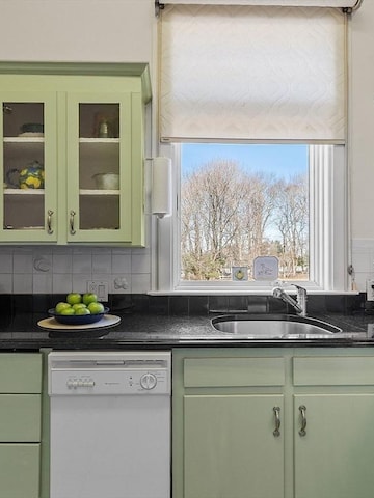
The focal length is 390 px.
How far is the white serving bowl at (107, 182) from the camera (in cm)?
197.9
